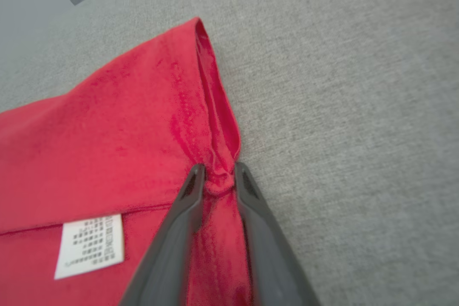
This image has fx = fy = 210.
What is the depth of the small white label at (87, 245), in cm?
9.5
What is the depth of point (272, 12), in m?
0.128
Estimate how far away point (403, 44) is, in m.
0.095
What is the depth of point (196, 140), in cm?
9.9
